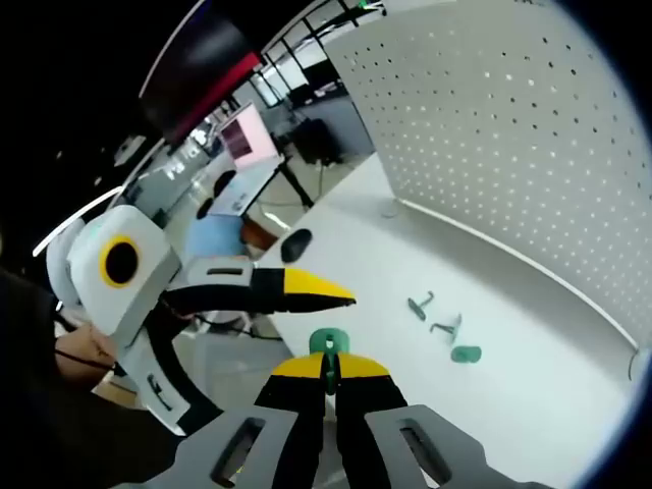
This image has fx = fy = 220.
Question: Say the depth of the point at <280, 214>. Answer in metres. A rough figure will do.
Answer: 2.5

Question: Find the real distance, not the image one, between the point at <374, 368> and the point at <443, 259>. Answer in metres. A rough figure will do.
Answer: 0.3

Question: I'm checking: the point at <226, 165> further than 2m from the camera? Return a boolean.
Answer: true

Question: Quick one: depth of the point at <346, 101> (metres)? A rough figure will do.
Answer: 1.8

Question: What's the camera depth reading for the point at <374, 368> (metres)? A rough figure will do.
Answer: 0.1

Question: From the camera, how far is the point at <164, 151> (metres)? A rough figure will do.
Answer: 3.7

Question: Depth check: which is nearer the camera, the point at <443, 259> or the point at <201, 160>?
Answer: point at <443, 259>

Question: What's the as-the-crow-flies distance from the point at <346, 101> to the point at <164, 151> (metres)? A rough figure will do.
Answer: 4.7

